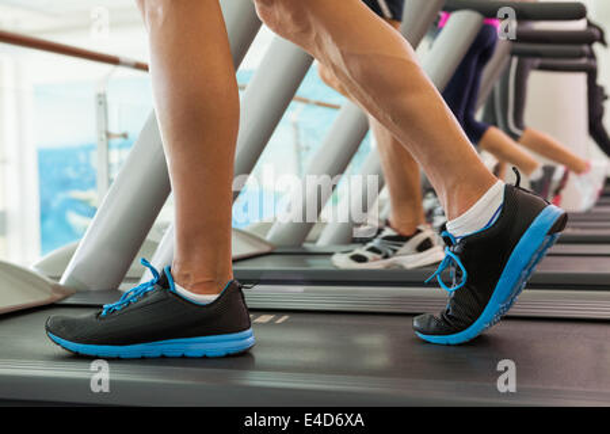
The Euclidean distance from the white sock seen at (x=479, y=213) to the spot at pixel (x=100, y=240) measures 96 cm.
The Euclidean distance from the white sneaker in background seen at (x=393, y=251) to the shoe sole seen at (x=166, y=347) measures 96 cm.
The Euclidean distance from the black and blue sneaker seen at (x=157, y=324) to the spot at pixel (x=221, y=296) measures 10 cm.
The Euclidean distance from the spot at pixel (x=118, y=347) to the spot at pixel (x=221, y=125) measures 35 cm.
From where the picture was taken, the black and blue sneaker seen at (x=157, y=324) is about 137 cm away.
